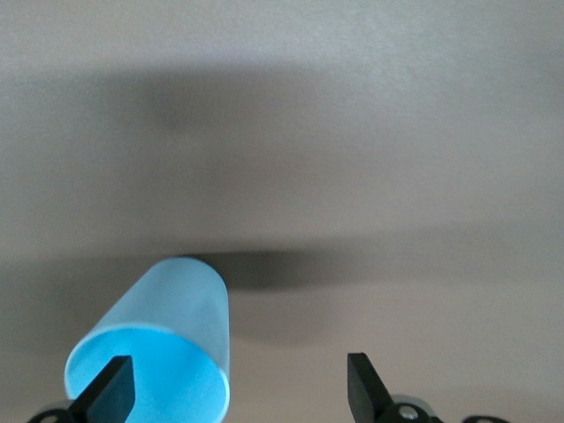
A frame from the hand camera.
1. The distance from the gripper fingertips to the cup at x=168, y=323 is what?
about 3.7 centimetres
